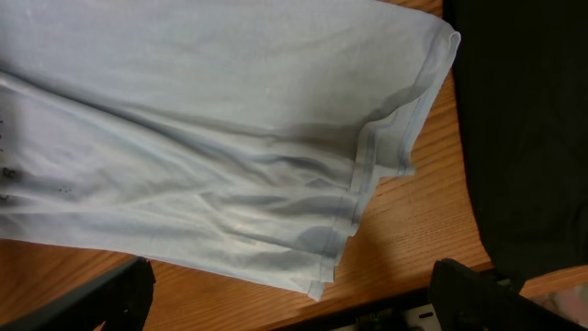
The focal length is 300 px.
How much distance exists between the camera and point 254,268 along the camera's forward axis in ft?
1.176

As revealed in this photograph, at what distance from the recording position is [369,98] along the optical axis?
28.0 centimetres

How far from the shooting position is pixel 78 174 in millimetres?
326

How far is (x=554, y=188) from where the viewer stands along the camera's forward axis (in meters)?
0.292

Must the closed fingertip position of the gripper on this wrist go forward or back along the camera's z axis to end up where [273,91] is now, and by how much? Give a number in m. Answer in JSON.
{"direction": "forward", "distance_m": 0.188}

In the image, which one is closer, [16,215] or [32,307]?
[16,215]

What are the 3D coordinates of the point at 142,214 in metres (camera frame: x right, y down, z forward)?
(-0.168, 0.057, 0.335)

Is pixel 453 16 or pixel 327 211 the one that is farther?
pixel 327 211

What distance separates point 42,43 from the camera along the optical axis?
0.283 metres

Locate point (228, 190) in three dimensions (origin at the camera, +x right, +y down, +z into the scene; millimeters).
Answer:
(-68, 28, 321)

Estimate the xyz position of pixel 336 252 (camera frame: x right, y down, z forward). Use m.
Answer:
(0.052, 0.101, 0.340)

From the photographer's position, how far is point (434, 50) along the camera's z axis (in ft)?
0.854

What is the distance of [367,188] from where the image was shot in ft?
1.022

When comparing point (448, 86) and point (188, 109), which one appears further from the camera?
point (188, 109)

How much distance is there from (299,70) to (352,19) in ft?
0.202

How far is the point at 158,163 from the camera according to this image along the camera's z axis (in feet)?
1.038

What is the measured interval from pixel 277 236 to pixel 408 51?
0.751ft

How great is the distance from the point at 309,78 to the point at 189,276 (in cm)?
28.2

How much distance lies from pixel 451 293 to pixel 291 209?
243 mm

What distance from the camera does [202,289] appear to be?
381 millimetres

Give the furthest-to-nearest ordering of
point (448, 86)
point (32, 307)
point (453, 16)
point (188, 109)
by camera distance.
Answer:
point (32, 307), point (188, 109), point (448, 86), point (453, 16)

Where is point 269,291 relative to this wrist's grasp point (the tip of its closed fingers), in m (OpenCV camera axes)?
(-0.027, 0.124, 0.279)

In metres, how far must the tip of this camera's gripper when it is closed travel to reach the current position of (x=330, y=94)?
0.215

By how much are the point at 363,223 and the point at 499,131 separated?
16.0 centimetres

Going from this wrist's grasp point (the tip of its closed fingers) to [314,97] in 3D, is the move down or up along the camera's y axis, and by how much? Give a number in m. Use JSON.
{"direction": "up", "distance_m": 0.098}

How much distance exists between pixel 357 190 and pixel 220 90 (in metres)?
0.171

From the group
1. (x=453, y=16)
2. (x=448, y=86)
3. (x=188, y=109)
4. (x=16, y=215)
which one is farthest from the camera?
(x=16, y=215)
